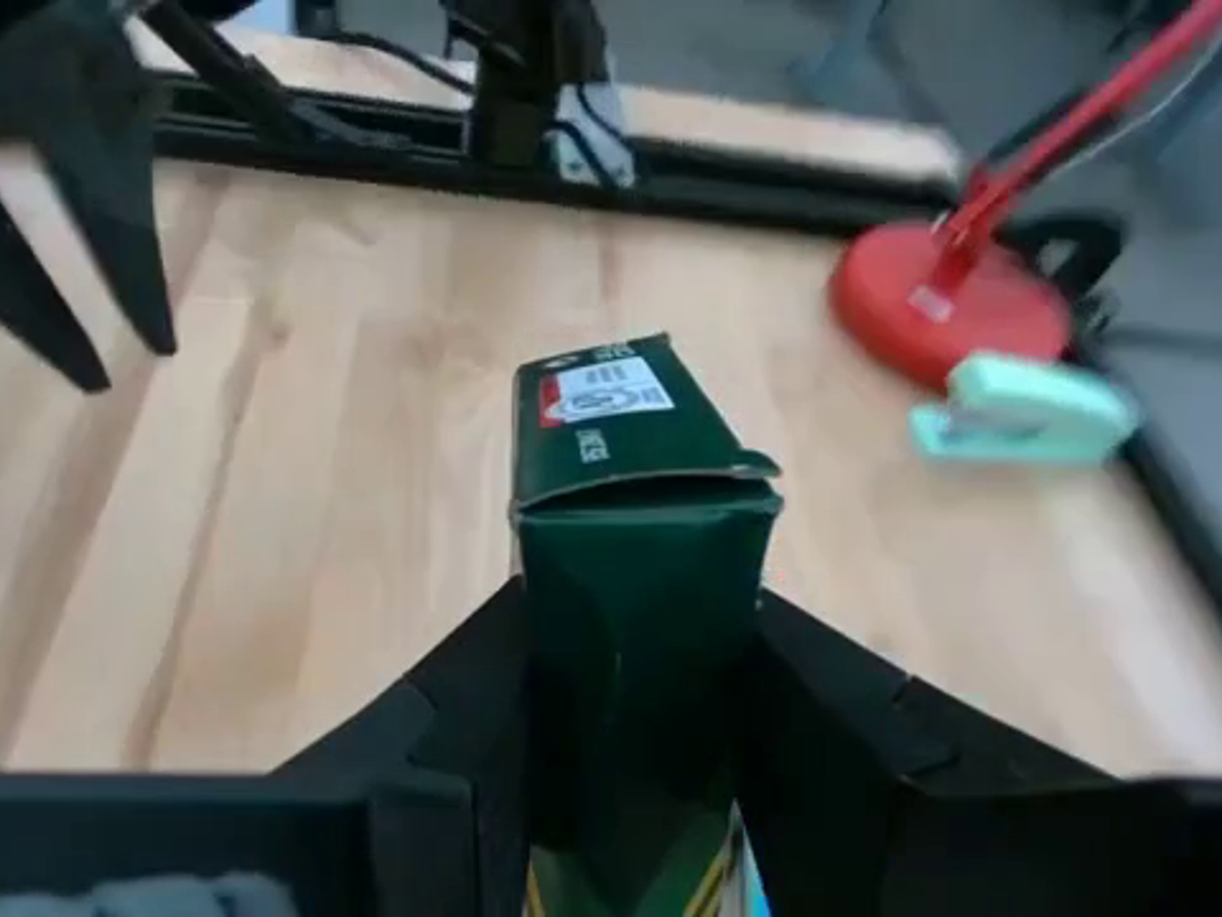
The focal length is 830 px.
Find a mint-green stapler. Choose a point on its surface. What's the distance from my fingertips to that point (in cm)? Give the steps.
Where the fingertips would meet: pixel (622, 604), depth ~ 10.9 cm
Mint-green stapler: pixel (1034, 411), depth ~ 43.4 cm
Forward = object depth - fingertip depth = 43.4 - 10.9 = 32.5 cm
Right of the fingertips ~ 25.0 cm
Down from the fingertips ~ -4.6 cm
Total distance = sqrt(forward**2 + right**2 + down**2) = sqrt(32.5**2 + 25.0**2 + (-4.6)**2) = 41.3 cm
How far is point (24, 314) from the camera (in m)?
0.208
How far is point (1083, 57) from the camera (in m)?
3.155
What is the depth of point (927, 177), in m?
0.630
